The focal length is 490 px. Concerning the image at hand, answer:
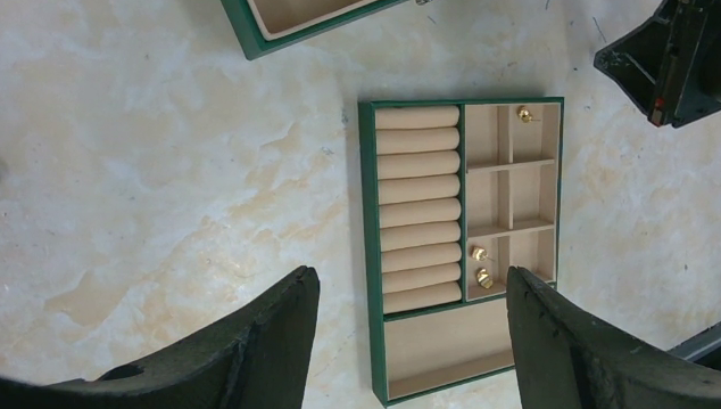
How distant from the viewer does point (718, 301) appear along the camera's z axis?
0.49m

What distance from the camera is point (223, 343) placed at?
0.293 feet

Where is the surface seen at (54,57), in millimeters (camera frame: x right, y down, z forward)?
(-160, -77, 275)

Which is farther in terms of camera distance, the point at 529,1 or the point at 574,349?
the point at 529,1

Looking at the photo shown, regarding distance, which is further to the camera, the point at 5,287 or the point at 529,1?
the point at 529,1

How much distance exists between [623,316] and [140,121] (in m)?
0.44

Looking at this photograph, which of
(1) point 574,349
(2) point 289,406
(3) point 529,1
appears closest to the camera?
(1) point 574,349

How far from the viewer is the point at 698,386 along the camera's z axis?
0.188 ft

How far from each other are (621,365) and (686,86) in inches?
10.67

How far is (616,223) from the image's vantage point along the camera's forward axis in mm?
426

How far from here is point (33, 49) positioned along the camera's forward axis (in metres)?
0.27

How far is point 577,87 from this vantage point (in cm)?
38.6

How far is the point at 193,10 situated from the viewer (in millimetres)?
292

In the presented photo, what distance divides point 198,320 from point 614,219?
353 millimetres

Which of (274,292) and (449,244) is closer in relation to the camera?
(274,292)

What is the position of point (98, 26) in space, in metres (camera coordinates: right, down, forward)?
(-0.140, -0.095, 0.279)

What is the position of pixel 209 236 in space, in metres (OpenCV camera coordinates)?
(-0.093, 0.020, 0.317)

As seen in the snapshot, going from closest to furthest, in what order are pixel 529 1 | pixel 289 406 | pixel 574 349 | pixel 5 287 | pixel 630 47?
1. pixel 574 349
2. pixel 289 406
3. pixel 5 287
4. pixel 630 47
5. pixel 529 1

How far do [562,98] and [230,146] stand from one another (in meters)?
0.24

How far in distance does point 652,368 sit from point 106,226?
29.7cm

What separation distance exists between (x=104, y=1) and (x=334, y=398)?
0.955 feet

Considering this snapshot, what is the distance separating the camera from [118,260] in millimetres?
302

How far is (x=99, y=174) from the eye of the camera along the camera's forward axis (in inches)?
11.48
